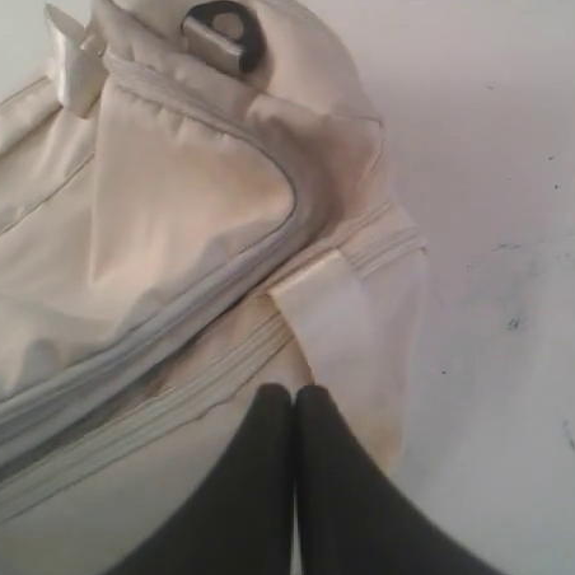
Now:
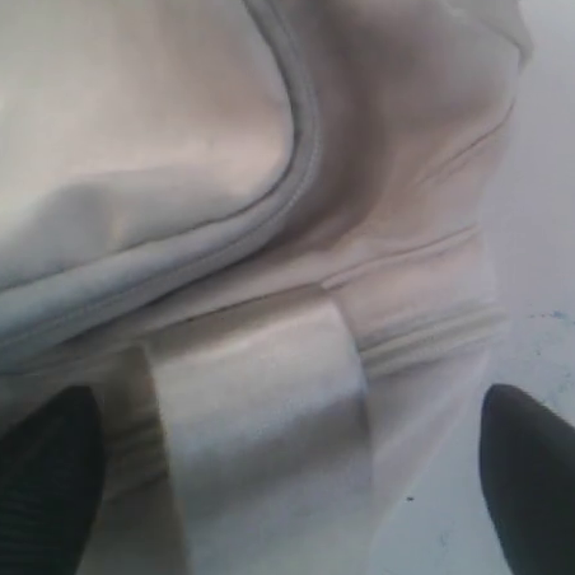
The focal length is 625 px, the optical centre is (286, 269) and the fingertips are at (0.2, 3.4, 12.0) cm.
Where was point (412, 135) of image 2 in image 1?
[348, 174]
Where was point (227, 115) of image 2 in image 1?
[263, 192]
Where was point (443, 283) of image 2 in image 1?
[381, 224]
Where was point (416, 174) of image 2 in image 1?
[355, 189]
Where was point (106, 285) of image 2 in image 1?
[236, 267]
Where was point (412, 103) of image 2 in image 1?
[341, 161]
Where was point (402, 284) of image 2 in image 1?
[362, 234]
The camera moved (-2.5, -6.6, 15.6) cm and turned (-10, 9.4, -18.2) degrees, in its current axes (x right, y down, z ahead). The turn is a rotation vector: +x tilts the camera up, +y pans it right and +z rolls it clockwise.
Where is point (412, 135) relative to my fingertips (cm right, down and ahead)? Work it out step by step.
In image 1: (348, 174)
Lens distortion: small
Corrected for the turn = (348, 174) rotated by (10, -9.4, 18.2) degrees = (292, 70)
Shift in x = 292 − 412 = -120 px
Pixels from centre = 292 − 286 = 6 px
Depth = (focal length × move right − pixels from centre × move ahead) / shift = (625 × (-2.5) − 6 × 15.6) / (-120) = (-1562.5 − 93.6) / (-120) = -1656.1 / (-120) = 13.8 cm
Right of the camera = (x − centre x) × depth / focal length = (412 − 286) × 13.8 / 625 = 2.8 cm
Down from the camera = (y − centre y) × depth / focal length = (135 − 269) × 13.8 / 625 = -3.0 cm
From the fingertips = (right, down, depth) − fingertips = (2.8, -3.0, 13.8) − (0.2, 3.4, 12.0) = (2.6, -6.4, 1.8) cm
Between the fingers? no
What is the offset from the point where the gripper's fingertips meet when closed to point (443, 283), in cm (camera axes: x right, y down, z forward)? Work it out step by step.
In image 1: (381, 224)
Lens distortion: small
Corrected for the turn = (381, 224) rotated by (10, -9.4, 18.2) degrees = (307, 131)
Shift in y = 131 − 283 = -152 px
Pixels from centre = 131 − 269 = -138 px
Depth = (focal length × move down − pixels from centre × move ahead) / shift = (625 × (-6.6) − (-138) × 15.6) / (-152) = (-4125 − (-2152.8)) / (-152) = -1972.2 / (-152) = 13.0 cm
Right of the camera = (x − centre x) × depth / focal length = (443 − 286) × 13.0 / 625 = 3.3 cm
Down from the camera = (y − centre y) × depth / focal length = (283 − 269) × 13.0 / 625 = 0.3 cm
From the fingertips = (right, down, depth) − fingertips = (3.3, 0.3, 13.0) − (0.2, 3.4, 12.0) = (3.1, -3.1, 1.0) cm
Between the fingers? no
